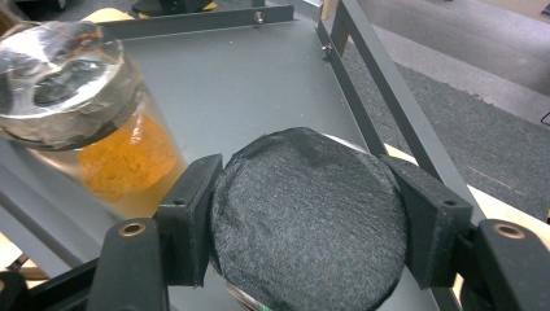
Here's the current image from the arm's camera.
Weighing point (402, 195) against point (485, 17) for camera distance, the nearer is point (402, 195).
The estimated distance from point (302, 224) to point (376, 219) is 2.1 cm.
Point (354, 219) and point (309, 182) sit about 1.6 cm from each other.
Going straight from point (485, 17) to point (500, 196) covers 114.6 cm.
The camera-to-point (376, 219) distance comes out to 7.8 cm.
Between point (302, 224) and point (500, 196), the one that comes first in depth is point (302, 224).
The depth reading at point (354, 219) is 7.7 cm.
